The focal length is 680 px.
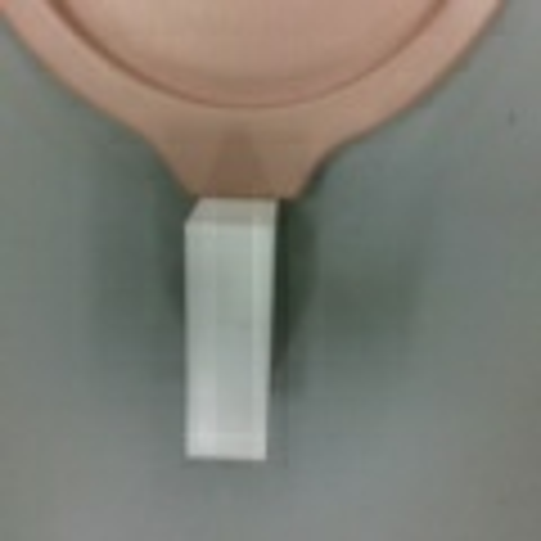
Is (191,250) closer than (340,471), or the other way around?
(191,250)

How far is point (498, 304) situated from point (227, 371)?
0.084 metres

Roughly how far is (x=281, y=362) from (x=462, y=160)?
76mm

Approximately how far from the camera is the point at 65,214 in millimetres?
188

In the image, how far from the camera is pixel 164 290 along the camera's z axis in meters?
0.194

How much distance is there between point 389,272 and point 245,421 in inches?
2.42

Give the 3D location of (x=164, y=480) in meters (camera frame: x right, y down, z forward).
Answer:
(-0.040, 0.058, 0.212)

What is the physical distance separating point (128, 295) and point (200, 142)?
5.4cm

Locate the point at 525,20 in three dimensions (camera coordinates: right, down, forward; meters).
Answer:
(0.057, -0.067, 0.172)

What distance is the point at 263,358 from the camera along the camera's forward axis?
0.155 m

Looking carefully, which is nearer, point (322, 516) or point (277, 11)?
point (277, 11)

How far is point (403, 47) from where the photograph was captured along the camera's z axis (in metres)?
0.157

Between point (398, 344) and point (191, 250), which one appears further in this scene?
point (398, 344)

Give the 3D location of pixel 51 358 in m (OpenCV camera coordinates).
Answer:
(-0.070, 0.019, 0.200)

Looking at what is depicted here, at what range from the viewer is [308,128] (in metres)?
0.161

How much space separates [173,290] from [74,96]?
57 mm

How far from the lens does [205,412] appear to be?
159mm

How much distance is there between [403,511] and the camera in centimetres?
21.5

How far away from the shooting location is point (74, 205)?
0.187 meters

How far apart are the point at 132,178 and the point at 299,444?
3.64 inches

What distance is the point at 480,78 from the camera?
0.176 m
